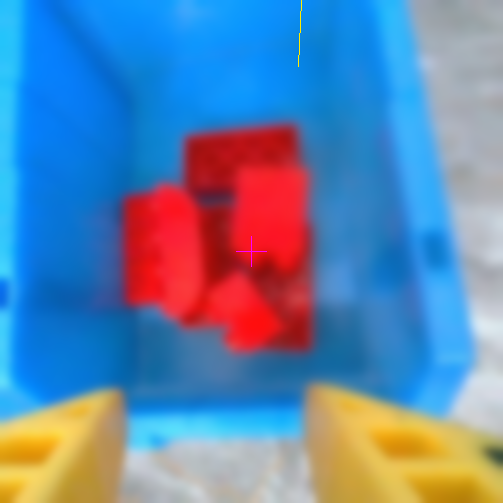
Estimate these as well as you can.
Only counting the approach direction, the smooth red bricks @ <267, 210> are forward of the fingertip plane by 103 millimeters.
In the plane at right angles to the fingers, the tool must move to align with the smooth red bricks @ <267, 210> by 24 millimeters right and 11 millimeters up.
